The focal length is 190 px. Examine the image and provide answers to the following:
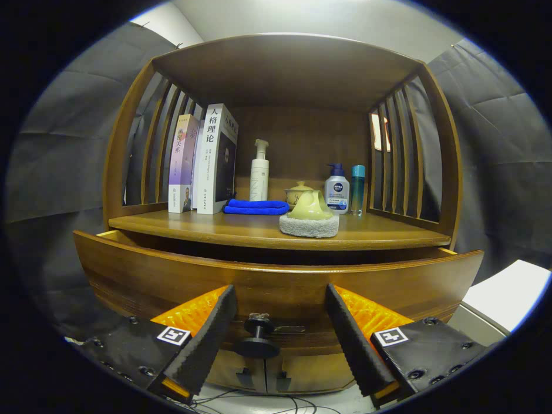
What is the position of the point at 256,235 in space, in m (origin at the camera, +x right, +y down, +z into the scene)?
(-0.022, 0.038, 0.221)

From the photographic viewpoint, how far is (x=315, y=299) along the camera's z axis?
134mm

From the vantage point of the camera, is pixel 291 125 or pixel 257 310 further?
pixel 291 125

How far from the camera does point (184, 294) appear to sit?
140 mm

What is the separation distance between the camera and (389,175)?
1.370 feet

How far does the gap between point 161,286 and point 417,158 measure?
443 mm

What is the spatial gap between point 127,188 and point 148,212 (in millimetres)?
559

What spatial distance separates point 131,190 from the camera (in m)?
0.686

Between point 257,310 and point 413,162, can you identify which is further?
point 413,162

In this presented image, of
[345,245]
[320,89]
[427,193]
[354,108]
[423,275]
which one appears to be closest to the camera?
[423,275]

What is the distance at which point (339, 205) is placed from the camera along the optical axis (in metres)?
0.448

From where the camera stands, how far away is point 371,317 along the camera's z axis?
84 millimetres

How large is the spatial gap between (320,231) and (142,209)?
1.112 feet

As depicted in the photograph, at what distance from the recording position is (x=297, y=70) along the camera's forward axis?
32.9 cm

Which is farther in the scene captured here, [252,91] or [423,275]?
[252,91]

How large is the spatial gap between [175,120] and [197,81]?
131mm

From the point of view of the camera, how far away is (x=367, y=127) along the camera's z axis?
514mm

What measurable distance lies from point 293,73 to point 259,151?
0.804ft

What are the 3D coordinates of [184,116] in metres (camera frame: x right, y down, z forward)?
(-0.203, -0.228, 0.345)

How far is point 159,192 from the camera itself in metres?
0.377

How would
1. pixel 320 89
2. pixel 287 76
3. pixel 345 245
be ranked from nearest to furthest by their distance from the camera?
pixel 345 245, pixel 287 76, pixel 320 89

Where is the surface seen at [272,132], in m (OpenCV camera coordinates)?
(-0.014, -0.259, 0.543)

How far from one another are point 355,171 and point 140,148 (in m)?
0.878
